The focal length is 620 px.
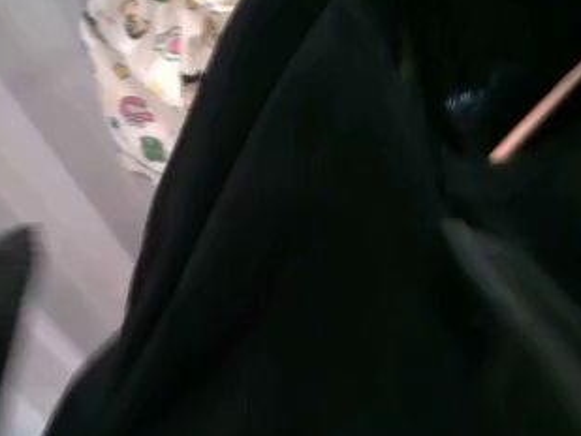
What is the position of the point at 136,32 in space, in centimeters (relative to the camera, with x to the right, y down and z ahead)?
(-19.3, -23.1, 75.3)

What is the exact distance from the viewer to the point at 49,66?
1179mm

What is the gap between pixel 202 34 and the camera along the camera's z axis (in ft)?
2.402

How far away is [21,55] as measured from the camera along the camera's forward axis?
1.130 m

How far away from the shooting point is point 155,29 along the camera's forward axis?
0.744 m

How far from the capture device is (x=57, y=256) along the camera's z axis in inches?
52.37

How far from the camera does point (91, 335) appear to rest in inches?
57.51

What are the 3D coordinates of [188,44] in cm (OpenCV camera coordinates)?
(-12.5, -21.1, 74.5)

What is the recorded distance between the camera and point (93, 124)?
1.276m

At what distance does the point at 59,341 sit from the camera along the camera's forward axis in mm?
1409

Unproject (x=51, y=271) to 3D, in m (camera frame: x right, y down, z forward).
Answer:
(-0.544, 0.122, 1.319)

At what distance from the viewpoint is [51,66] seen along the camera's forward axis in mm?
1180
